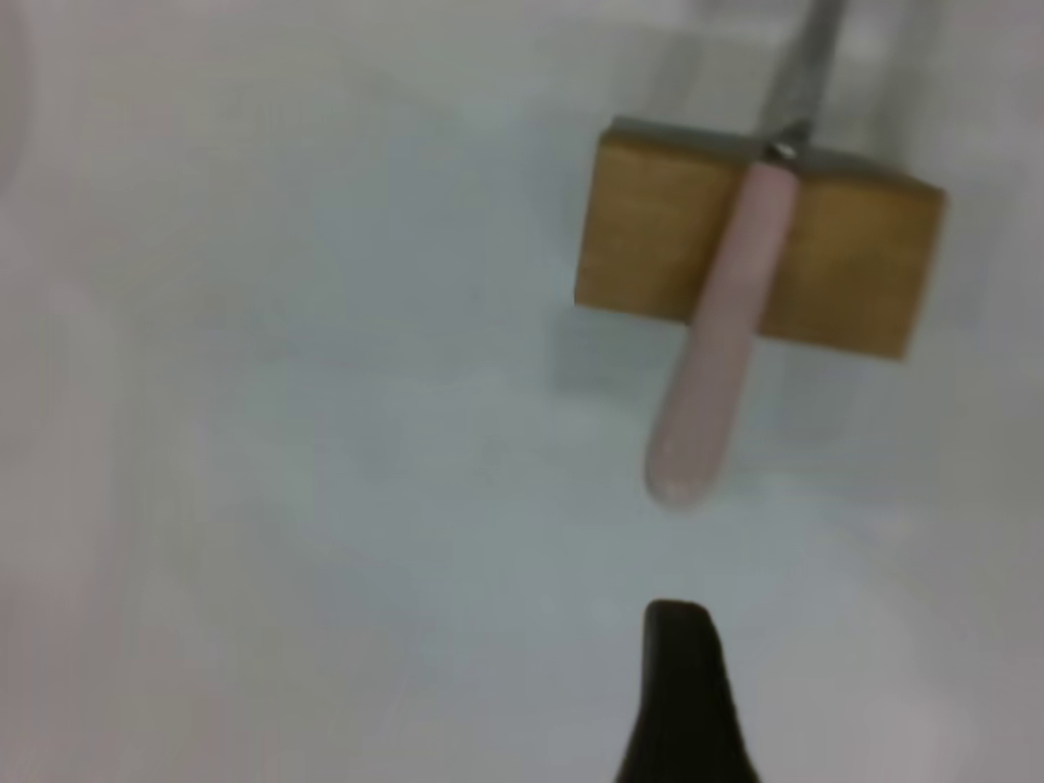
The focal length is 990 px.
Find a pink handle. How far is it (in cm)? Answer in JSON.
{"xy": [690, 436], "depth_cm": 19.0}
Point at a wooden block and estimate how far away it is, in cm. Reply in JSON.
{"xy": [860, 248], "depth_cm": 19.0}
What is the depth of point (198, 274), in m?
0.236
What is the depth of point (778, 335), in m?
0.197
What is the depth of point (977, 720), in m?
0.239
